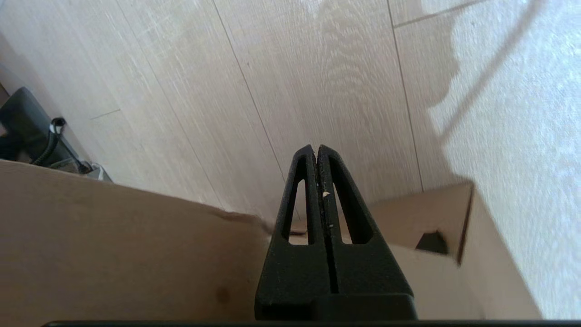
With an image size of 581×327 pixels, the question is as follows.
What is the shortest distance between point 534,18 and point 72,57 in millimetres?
793

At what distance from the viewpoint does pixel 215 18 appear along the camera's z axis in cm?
37.9

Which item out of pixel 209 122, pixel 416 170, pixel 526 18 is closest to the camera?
pixel 526 18

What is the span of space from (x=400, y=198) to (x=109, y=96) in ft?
2.03

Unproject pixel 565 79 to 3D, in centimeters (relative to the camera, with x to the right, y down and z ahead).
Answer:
(21.5, -6.6, 22.7)

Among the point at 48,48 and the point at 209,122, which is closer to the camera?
the point at 209,122

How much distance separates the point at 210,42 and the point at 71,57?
44.5 centimetres

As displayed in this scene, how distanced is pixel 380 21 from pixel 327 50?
62mm

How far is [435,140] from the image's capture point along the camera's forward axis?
0.30 metres

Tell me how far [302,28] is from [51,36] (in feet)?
2.10

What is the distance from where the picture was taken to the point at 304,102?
0.37m

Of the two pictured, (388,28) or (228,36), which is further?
(228,36)

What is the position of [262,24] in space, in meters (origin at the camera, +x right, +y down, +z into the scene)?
(-0.035, -0.166, 0.346)

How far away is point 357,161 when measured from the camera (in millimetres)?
368

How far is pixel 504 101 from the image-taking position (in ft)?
0.84

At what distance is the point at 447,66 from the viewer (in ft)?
0.88

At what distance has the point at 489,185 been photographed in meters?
0.29

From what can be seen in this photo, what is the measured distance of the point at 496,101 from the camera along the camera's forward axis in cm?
25.9

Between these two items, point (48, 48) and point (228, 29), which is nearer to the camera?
point (228, 29)

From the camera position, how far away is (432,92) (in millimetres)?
284

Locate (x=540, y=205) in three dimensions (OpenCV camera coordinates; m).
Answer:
(0.238, 0.039, 0.276)

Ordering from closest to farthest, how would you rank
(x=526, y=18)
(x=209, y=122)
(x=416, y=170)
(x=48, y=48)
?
(x=526, y=18) → (x=416, y=170) → (x=209, y=122) → (x=48, y=48)

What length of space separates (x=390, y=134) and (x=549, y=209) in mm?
163
